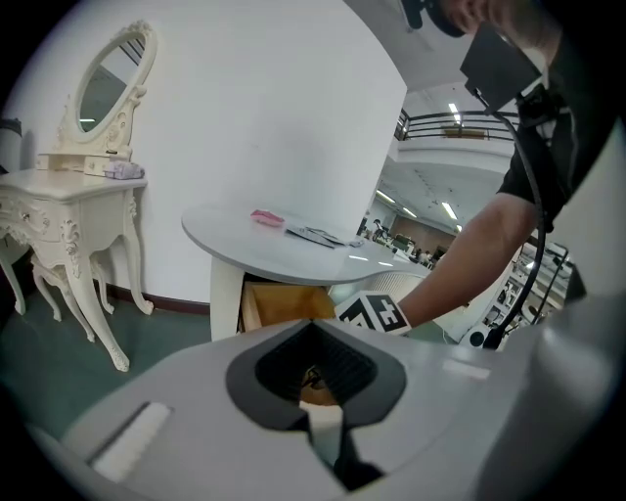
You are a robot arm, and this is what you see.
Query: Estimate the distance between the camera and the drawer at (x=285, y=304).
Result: It's 42.0 cm away.
